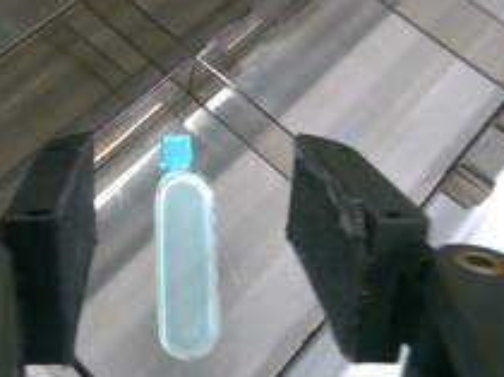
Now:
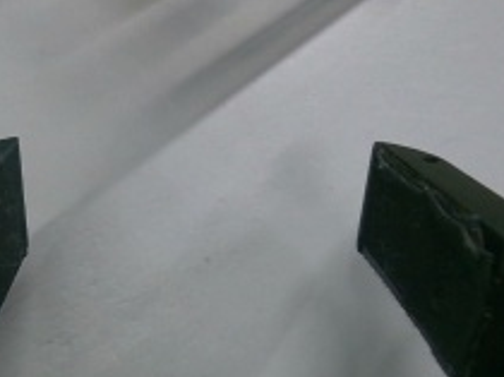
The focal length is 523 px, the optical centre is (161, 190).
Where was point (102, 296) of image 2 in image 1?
out of view
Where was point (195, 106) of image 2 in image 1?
out of view
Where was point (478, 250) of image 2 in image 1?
on the gripper
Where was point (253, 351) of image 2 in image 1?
out of view
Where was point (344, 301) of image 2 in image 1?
out of view
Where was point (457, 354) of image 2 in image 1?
on the gripper
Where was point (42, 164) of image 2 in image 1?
out of view
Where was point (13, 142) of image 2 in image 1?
on the gripper
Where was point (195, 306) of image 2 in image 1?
out of view
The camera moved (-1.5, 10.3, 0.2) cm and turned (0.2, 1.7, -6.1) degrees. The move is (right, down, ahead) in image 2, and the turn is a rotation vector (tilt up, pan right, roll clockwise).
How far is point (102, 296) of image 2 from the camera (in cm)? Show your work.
Same point in image 1: out of view, so can't triangulate
Depth by eye: about 11.0 cm
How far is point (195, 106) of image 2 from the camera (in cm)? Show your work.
Same point in image 1: out of view, so can't triangulate
Depth by eye: about 13.4 cm
